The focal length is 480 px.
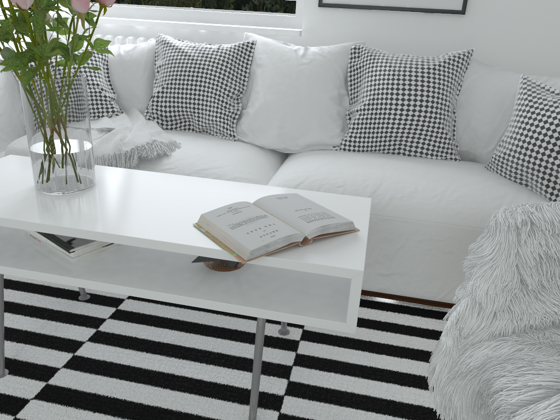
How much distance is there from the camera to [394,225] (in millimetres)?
1700

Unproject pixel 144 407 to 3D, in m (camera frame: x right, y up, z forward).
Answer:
(-0.37, -0.53, 1.31)

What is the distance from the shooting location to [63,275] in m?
1.20

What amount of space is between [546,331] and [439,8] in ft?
6.29

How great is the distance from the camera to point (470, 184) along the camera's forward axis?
5.83ft

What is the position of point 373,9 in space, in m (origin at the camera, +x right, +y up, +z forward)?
(0.47, 1.00, 2.43)

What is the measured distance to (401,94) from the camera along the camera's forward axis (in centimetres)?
202

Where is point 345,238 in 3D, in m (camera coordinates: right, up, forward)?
(0.16, -0.07, 1.16)

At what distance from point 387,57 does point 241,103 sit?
691 mm

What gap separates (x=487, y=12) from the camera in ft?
7.69

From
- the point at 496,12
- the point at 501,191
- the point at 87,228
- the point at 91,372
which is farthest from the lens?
the point at 496,12

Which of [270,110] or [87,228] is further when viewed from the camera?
[270,110]

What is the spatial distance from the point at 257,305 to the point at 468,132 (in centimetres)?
139

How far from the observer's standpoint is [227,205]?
47.9 inches

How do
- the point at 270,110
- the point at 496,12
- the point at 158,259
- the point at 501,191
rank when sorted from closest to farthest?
the point at 158,259
the point at 501,191
the point at 270,110
the point at 496,12

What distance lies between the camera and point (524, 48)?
2369mm

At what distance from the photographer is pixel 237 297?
1149mm

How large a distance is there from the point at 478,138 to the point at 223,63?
46.2 inches

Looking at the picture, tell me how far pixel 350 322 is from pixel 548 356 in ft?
1.27

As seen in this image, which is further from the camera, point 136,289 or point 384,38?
point 384,38

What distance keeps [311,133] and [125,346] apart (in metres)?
1.15

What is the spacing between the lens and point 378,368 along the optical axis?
150cm
